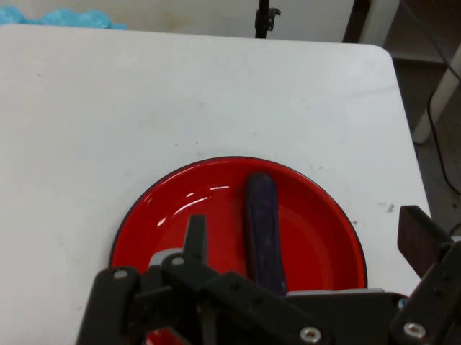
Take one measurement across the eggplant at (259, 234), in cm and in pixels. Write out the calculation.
True size ≈ 3.5 cm
Endpoints: (244, 236), (278, 233)
Size in pixels = sqrt((278 - 244)^2 + (236 - 233)^2) = 34 px
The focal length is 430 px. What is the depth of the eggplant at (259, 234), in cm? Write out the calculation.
Distance from the camera = focal length * true size / size in pixels = 430 * 3.5 / 34 = 44.3 cm
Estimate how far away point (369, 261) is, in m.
0.454
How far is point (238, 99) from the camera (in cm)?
58.5
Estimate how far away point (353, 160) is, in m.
0.528
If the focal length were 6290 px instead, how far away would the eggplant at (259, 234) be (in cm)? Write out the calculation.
Distance from the camera = focal length * true size / size in pixels = 6290 * 3.5 / 34 = 647.5 cm
